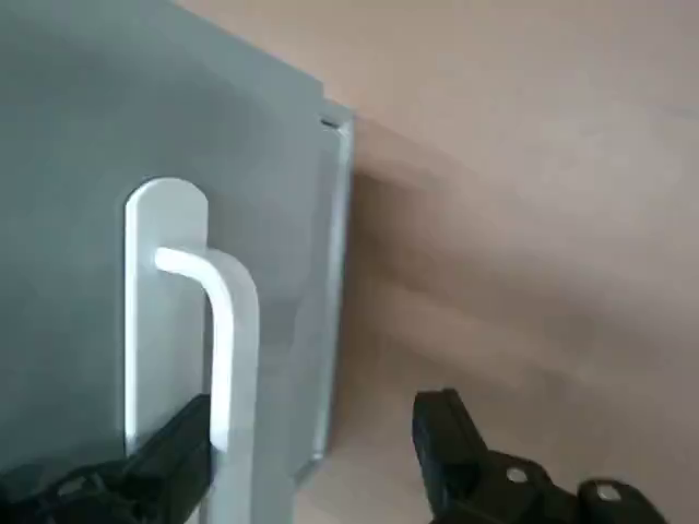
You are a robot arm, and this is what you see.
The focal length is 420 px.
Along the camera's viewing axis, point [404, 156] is 13.9 in out.
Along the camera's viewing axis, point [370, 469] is 15.9 in out.
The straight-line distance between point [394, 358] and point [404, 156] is 7.0 in.
